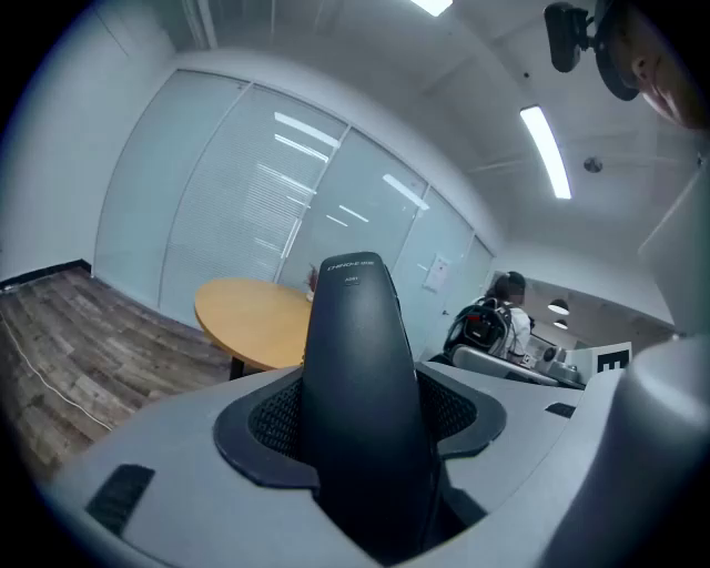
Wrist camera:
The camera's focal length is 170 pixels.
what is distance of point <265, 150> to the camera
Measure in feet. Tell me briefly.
Estimated at 3.5 ft.
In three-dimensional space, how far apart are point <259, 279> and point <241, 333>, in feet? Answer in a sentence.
They're about 3.1 ft apart.
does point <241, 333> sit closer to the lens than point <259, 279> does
Yes.
